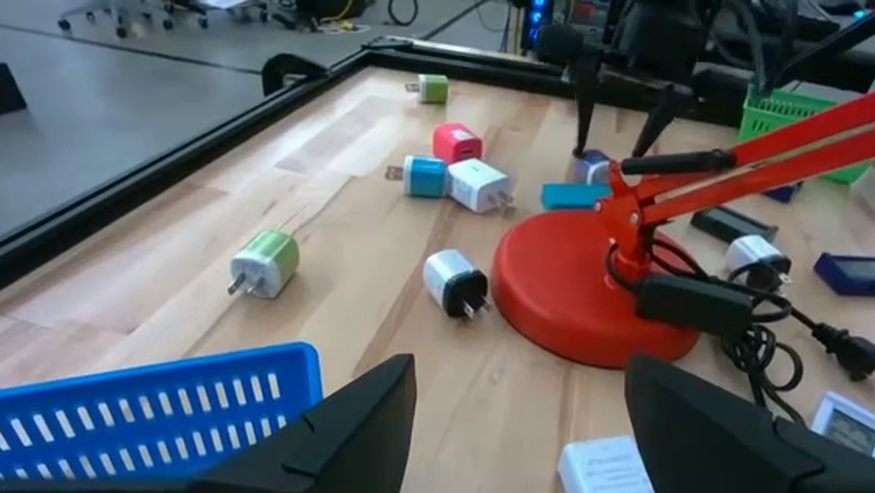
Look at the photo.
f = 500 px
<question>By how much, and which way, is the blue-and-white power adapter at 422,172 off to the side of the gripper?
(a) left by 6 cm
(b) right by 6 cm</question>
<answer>(a)</answer>
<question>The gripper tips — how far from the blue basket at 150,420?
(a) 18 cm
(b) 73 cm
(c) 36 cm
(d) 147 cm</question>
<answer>(a)</answer>
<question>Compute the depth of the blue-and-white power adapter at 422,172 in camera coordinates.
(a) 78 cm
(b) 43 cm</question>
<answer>(b)</answer>
